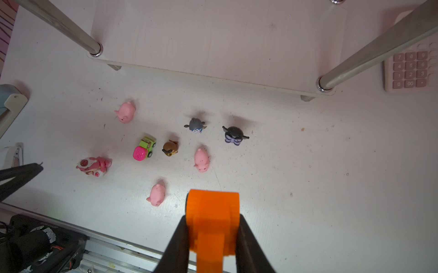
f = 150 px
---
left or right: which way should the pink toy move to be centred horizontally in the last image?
right
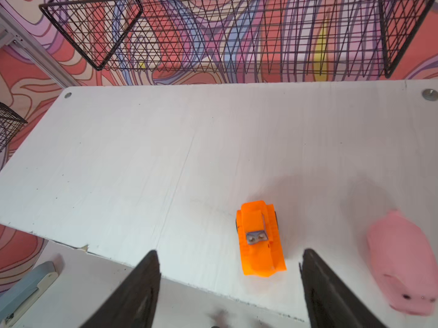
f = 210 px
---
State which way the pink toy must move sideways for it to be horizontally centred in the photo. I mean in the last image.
left
